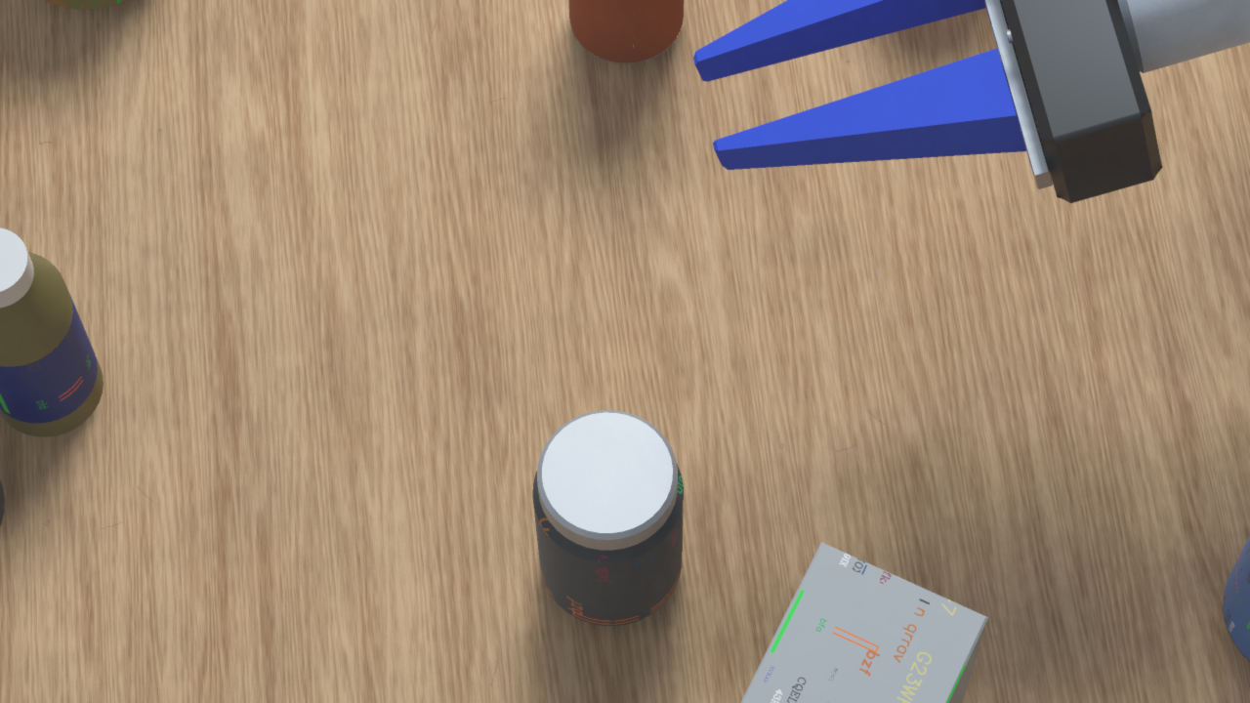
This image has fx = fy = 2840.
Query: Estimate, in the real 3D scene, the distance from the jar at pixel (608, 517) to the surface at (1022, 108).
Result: 0.23 m
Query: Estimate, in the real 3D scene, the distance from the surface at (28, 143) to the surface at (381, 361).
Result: 0.20 m
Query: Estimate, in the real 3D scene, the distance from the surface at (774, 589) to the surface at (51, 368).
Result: 0.32 m
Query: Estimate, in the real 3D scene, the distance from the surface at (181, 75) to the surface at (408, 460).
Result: 0.22 m
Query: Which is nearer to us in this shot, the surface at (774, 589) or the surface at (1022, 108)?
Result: the surface at (1022, 108)
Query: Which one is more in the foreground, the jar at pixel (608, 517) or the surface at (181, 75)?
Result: the jar at pixel (608, 517)
